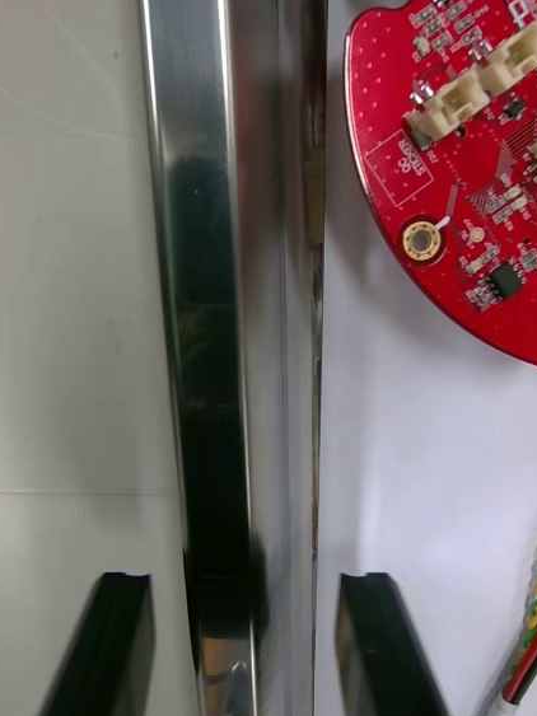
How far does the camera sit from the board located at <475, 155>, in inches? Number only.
3.0
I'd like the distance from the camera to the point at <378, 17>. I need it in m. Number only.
0.071
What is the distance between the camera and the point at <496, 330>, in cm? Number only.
8.2
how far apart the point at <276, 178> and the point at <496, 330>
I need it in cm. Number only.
4.3
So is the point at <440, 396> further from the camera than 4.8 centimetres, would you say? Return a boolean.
True
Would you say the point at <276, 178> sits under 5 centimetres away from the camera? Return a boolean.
False
